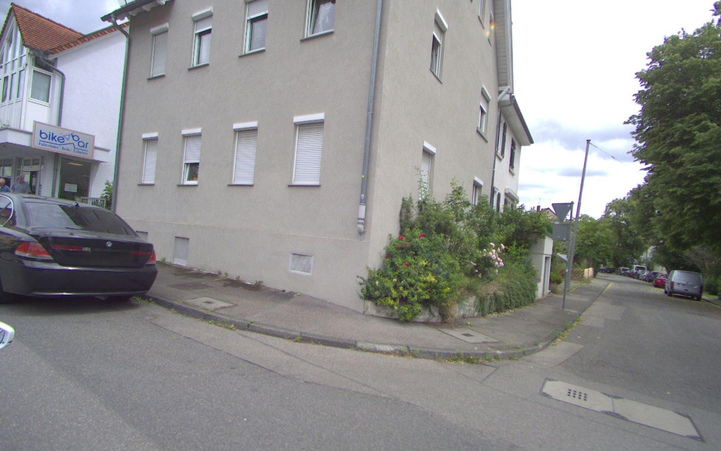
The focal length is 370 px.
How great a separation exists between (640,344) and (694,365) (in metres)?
1.51

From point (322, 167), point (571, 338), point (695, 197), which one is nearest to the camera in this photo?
point (322, 167)

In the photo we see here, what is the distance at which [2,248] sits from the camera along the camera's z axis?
4614mm

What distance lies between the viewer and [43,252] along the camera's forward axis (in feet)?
15.3

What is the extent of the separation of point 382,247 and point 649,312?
43.7 feet

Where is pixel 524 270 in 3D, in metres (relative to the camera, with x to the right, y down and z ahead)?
(6.03, 1.23, 13.76)

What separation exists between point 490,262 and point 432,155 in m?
2.97

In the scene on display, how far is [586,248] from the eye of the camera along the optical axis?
4632 centimetres

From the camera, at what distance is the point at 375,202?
6.68m

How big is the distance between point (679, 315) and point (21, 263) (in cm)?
1931

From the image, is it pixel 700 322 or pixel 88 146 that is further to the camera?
pixel 88 146

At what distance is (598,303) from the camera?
16.6 m

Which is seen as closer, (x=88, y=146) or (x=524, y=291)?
(x=524, y=291)

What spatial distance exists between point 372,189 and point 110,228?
4.21 metres

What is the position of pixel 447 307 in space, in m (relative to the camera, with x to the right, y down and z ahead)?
(1.62, 1.31, 7.01)

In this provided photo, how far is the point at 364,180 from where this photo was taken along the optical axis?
21.7 ft

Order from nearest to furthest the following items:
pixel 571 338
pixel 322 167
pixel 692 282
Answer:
pixel 322 167 < pixel 571 338 < pixel 692 282

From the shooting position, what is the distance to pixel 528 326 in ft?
27.2

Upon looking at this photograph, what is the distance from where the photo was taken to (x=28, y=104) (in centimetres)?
1421

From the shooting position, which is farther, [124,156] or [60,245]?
[124,156]

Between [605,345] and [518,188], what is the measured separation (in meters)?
13.6

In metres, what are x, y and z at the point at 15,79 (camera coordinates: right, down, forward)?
(-13.53, -5.85, 14.45)

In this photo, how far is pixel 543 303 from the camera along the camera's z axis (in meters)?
13.4
